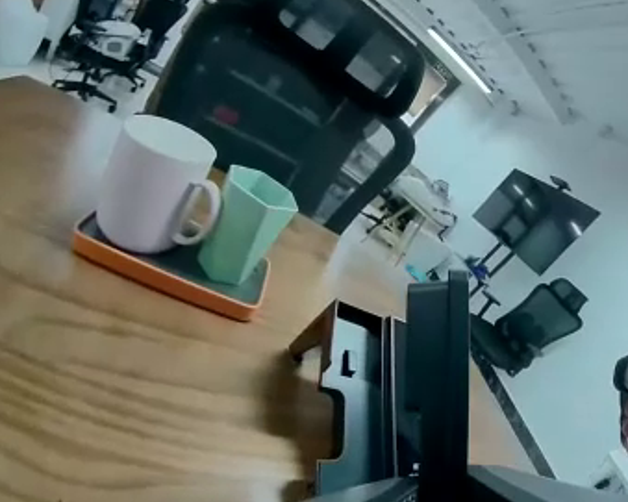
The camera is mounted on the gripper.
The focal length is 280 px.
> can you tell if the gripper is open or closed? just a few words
not clear from this view
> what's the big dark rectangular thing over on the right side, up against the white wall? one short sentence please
it's a flat screen on a stand, like a tv or monitor.
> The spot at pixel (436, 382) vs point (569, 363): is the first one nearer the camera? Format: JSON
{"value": true}
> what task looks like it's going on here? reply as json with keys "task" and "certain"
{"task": "possibly handling or arranging the cups on the tray", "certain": false}
